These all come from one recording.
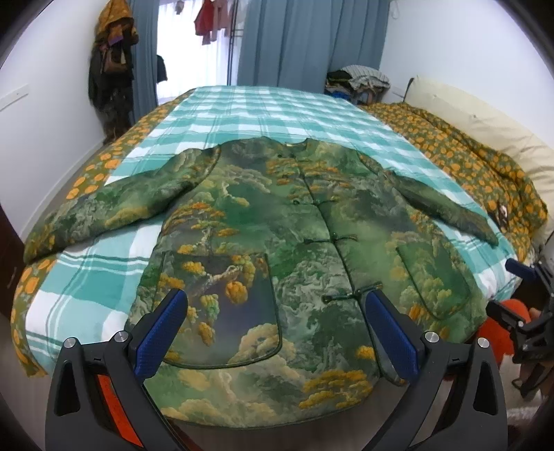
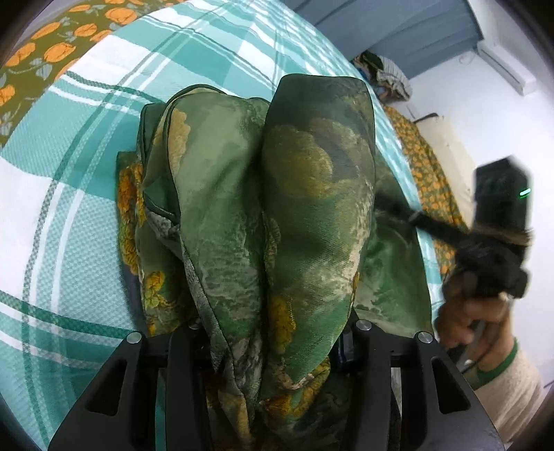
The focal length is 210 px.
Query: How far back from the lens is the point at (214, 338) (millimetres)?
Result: 71 mm.
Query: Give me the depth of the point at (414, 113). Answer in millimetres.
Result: 1731 mm.
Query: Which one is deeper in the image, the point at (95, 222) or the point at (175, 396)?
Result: The point at (95, 222).
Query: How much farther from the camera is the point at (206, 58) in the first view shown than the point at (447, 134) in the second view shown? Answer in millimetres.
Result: 609 mm.
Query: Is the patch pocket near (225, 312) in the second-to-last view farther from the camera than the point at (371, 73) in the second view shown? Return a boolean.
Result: False
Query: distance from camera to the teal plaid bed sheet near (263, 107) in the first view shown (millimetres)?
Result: 879 mm.
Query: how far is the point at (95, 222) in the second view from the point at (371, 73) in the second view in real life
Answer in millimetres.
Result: 2574 mm.
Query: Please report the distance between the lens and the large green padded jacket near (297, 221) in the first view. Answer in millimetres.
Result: 313 mm.
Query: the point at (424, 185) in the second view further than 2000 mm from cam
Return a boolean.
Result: False
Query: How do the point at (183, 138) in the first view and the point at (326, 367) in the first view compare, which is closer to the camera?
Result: The point at (326, 367) in the first view.
